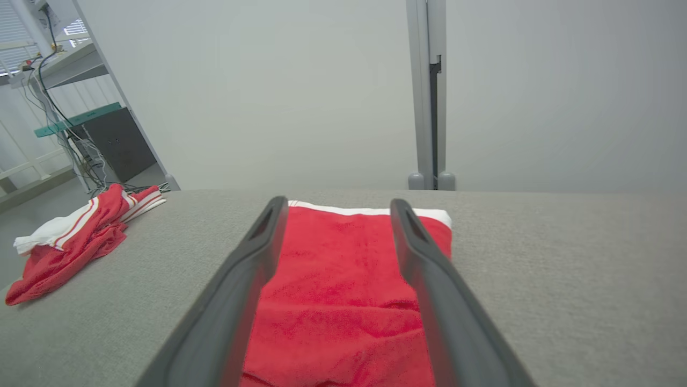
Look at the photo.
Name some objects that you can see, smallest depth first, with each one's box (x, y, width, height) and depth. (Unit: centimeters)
- red towel: [241, 202, 210, 185]; 15.1 cm
- gray desk: [0, 191, 687, 196]; 18.5 cm
- red towel: [5, 184, 160, 121]; 34.4 cm
- white partition panel: [445, 0, 242, 192]; 44.7 cm
- white partition panel: [76, 0, 342, 190]; 66.2 cm

